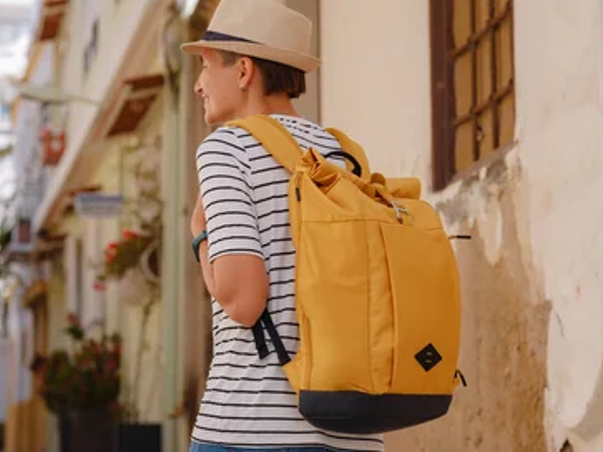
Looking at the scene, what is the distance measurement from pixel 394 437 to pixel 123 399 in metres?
11.2

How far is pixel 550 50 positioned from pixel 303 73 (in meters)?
1.63

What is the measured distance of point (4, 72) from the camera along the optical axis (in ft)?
210

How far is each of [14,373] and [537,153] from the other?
32227mm

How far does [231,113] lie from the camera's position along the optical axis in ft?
11.2

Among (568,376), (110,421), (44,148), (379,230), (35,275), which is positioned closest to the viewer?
(379,230)

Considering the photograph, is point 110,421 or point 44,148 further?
point 44,148

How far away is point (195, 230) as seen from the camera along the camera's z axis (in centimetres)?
328

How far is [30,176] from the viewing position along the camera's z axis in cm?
3340

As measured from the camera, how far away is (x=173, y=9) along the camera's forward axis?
14451mm

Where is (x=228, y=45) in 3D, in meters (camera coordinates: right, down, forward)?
(-0.15, -0.37, 3.40)

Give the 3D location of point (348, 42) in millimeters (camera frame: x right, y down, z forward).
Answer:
(223, -879, 7865)

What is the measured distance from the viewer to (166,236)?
14855 mm

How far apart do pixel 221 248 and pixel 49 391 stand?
1504cm

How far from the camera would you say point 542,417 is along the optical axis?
16.3ft

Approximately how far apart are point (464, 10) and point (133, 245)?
31.4ft

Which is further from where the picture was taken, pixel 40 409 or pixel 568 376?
pixel 40 409

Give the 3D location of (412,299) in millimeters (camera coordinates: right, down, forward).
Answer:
(207, 137, 3057)

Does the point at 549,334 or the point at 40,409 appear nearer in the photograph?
the point at 549,334

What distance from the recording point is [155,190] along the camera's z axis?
1598 centimetres

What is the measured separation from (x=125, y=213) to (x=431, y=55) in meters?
10.7

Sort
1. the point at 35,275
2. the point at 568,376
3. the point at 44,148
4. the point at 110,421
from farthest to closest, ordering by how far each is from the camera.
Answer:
1. the point at 35,275
2. the point at 44,148
3. the point at 110,421
4. the point at 568,376

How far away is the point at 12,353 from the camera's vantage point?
3772 centimetres
